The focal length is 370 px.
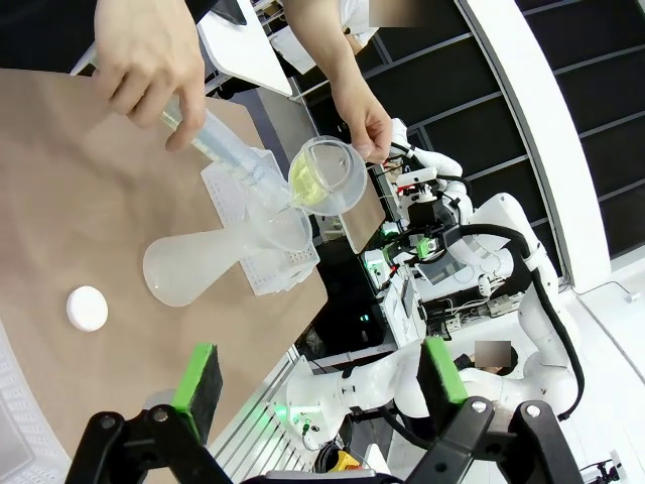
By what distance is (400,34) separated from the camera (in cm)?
404.1

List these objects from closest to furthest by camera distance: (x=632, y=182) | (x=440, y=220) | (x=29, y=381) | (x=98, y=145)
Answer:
(x=29, y=381) < (x=98, y=145) < (x=440, y=220) < (x=632, y=182)

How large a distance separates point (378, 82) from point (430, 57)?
0.755 meters

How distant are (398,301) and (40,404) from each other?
1992 millimetres

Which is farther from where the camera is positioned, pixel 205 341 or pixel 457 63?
pixel 457 63

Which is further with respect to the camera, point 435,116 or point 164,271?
point 435,116

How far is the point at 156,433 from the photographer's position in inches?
3.50

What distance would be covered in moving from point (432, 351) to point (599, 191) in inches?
195.27

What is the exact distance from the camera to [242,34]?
114.4cm

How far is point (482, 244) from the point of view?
2.268 feet

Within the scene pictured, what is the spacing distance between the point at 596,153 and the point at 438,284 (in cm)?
282.0

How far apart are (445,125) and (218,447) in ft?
14.542

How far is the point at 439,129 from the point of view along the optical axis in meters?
4.249

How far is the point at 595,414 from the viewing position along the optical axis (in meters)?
2.115

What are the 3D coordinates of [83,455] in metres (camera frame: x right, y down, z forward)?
(-0.065, 0.057, 0.073)

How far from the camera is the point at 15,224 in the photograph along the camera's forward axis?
30.4 centimetres

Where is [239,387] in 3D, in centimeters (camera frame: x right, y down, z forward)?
(-13.5, 22.9, 56.2)

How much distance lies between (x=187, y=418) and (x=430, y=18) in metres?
4.972

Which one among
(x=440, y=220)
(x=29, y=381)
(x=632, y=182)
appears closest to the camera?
(x=29, y=381)

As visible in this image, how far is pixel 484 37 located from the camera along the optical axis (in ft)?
11.654

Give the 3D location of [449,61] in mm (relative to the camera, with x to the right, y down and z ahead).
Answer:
(1601, -2329, 3942)

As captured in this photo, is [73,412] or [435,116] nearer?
[73,412]

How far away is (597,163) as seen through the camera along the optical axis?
351.9 centimetres
